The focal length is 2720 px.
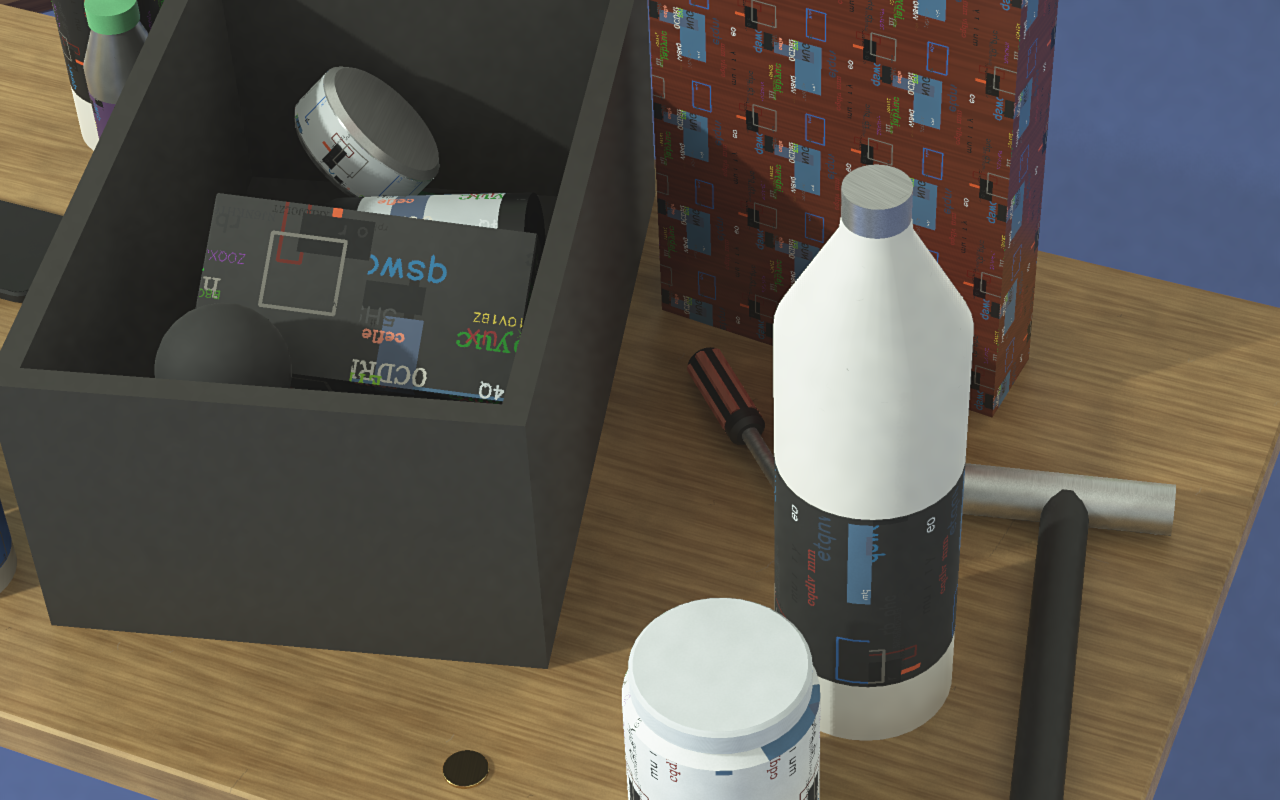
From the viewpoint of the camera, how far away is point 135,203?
56.84 inches

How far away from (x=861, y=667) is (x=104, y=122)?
1.957 ft

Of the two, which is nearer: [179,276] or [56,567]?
[56,567]

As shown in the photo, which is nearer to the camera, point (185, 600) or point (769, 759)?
point (769, 759)

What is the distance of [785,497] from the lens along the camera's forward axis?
4.084 feet

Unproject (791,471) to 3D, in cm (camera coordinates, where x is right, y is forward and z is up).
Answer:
(6.8, 122.7, -3.2)

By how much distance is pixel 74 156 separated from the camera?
66.36 inches

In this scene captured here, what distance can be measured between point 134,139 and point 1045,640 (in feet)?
1.772

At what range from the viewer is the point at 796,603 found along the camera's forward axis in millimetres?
1283

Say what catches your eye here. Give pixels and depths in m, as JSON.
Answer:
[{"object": "coin", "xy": [465, 769], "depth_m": 1.320}, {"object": "screwdriver", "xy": [731, 405], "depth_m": 1.470}]

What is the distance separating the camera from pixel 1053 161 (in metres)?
2.981

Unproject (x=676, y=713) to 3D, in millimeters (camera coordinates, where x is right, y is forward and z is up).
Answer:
(16, 1183, -136)

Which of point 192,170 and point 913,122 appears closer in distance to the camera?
point 913,122

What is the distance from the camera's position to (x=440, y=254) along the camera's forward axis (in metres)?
1.380

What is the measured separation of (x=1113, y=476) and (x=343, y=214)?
0.431m

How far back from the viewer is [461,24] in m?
1.556

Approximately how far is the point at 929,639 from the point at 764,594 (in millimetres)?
131

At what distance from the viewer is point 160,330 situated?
1502mm
